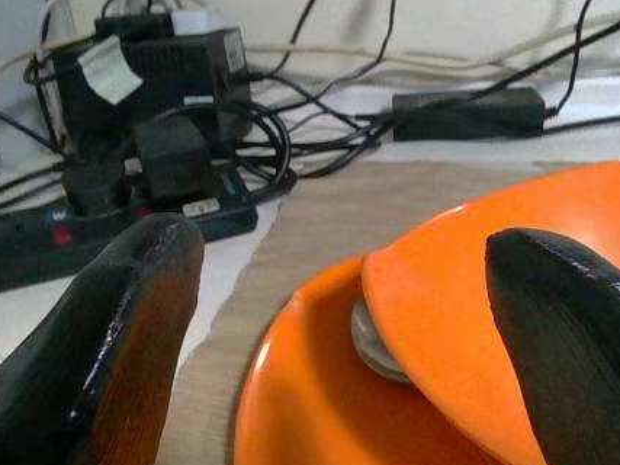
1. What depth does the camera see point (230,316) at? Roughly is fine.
13 inches.
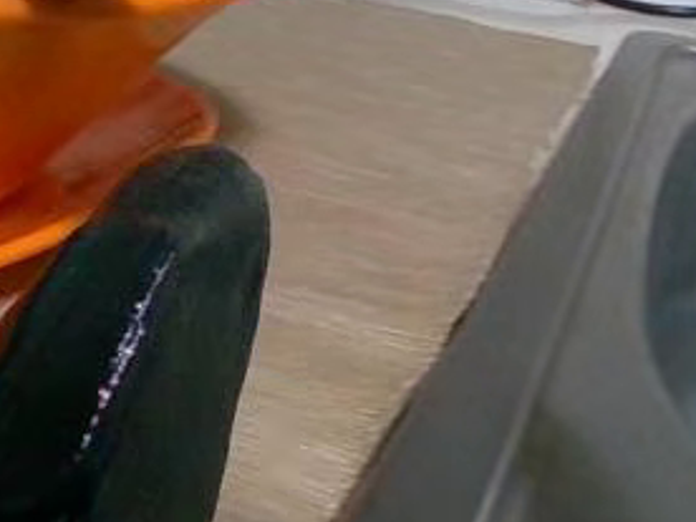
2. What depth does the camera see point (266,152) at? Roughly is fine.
11 inches.
